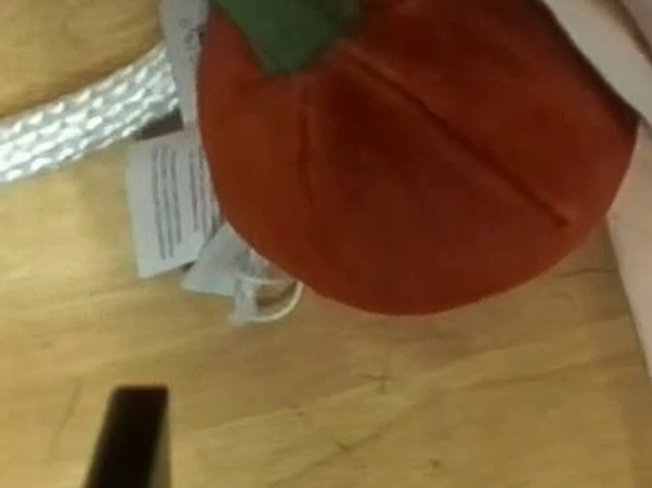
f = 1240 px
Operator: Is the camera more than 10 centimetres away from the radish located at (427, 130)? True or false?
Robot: True.
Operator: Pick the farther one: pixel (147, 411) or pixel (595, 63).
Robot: Pixel (595, 63).
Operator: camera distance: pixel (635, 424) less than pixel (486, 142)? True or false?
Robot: False.
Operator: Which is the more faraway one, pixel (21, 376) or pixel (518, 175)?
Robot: Pixel (21, 376).
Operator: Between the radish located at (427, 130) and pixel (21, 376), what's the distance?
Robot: 12.7 centimetres.
